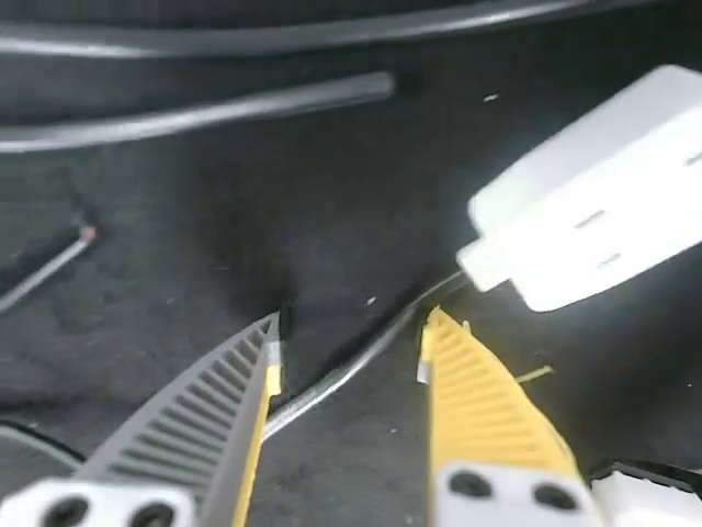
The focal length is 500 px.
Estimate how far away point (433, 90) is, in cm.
10.7
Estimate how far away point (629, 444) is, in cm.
17.2
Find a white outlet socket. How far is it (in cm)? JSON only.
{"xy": [598, 225], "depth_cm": 10.3}
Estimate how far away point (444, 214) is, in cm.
12.2
